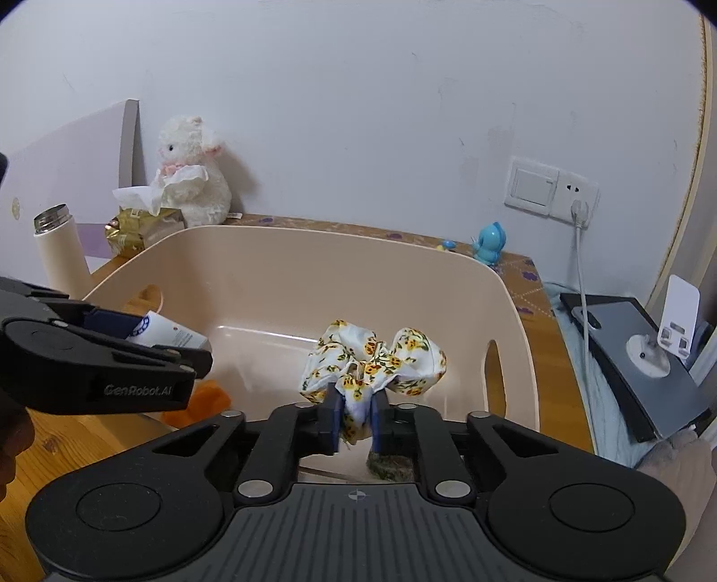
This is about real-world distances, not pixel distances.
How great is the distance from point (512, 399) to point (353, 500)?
144 mm

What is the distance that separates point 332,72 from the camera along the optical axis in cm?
45.7

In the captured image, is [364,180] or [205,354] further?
[364,180]

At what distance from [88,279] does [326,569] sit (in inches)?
19.38

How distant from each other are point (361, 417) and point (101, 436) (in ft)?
0.87

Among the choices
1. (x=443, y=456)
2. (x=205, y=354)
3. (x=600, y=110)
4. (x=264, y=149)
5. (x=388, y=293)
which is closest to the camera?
(x=443, y=456)

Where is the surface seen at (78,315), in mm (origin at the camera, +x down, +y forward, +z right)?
(0, 161, -177)

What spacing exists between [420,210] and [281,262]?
0.35 metres

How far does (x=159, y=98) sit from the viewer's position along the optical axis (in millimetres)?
527

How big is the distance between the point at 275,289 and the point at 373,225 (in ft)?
1.12

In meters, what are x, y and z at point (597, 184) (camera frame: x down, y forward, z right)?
(-0.233, 0.447, 0.431)

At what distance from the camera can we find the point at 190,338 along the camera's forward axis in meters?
0.20

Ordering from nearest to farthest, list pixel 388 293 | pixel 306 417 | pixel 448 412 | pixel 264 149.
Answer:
pixel 306 417
pixel 448 412
pixel 388 293
pixel 264 149

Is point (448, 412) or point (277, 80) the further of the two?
point (277, 80)

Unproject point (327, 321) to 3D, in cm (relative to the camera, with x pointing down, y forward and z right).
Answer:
(0.5, 32.8, -2.6)

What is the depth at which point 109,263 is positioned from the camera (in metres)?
0.48

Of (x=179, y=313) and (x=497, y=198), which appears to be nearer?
(x=179, y=313)

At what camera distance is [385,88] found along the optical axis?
0.46 metres

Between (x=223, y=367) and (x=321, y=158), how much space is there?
42.2 centimetres

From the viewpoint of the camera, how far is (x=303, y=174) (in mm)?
582

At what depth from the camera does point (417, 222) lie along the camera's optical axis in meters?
0.59

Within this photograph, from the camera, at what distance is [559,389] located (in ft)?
1.00

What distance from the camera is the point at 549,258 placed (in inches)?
21.86
